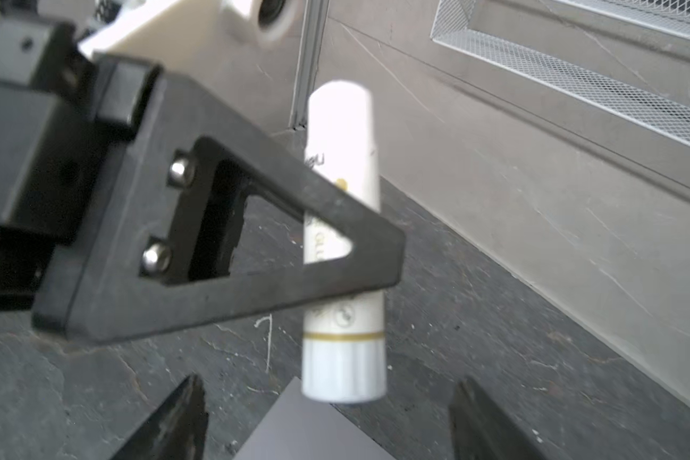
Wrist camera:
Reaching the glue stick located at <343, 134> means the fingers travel 1 cm to the right, 5 cm up and 5 cm forward.
